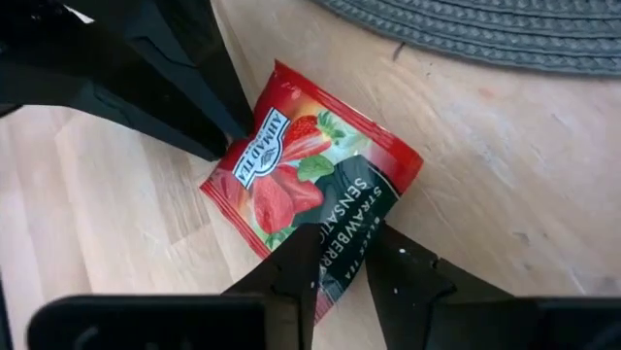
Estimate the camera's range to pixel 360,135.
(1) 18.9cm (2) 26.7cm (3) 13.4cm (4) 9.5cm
4

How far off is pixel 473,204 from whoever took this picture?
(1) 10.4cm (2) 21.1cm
1

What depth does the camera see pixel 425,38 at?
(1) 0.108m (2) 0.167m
1

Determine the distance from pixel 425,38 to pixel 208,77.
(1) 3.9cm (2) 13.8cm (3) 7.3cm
3

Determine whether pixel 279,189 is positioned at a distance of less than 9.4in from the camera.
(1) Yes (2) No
1

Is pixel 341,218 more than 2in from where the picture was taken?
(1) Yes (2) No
1

